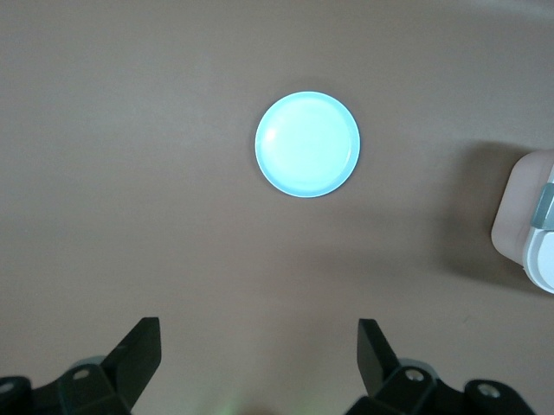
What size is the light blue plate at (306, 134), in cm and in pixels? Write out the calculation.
Physical size ≈ 18.6 cm
Edge pixels: (307, 92), (307, 197)
Apparent size = 197 - 92 = 105 px
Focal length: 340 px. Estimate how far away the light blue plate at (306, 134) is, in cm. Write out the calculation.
Distance from the camera = focal length * physical size / apparent size = 340 * 18.6 / 105 = 60.2 cm
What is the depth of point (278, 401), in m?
0.693
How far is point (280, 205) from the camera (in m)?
0.632
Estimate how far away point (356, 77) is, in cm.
59.3
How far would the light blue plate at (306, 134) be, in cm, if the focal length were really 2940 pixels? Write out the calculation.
Distance from the camera = focal length * physical size / apparent size = 2940 * 18.6 / 105 = 520.8 cm
